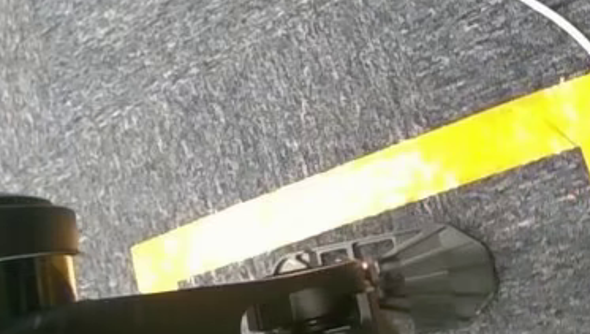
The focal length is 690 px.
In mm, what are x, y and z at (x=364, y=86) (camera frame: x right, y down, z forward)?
(87, -102, 856)

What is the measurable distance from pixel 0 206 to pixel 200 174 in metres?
0.736

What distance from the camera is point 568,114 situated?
2.385ft

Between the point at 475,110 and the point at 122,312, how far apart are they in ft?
1.973

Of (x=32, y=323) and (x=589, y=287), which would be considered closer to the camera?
(x=32, y=323)

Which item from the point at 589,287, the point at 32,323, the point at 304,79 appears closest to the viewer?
the point at 32,323

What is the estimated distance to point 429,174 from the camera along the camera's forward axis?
2.648 feet

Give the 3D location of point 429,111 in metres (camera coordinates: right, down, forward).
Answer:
(0.159, -0.066, 0.811)

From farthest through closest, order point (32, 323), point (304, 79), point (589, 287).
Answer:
point (304, 79) > point (589, 287) > point (32, 323)

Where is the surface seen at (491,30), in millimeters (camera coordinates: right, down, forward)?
(223, -155, 774)

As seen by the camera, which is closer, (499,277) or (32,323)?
(32,323)

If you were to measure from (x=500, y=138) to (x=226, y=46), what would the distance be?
41.0 centimetres

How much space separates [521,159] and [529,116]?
0.047 m

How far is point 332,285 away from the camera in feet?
1.102

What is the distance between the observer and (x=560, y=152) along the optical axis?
0.730 meters

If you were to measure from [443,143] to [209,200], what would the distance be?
35.1cm

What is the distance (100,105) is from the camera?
1097mm

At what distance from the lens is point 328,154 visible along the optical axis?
880 millimetres

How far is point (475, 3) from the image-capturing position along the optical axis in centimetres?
78.5

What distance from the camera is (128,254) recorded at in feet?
3.452

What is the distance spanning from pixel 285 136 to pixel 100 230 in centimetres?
36.8

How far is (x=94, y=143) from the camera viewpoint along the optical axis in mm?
1099

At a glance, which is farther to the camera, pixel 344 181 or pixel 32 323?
pixel 344 181
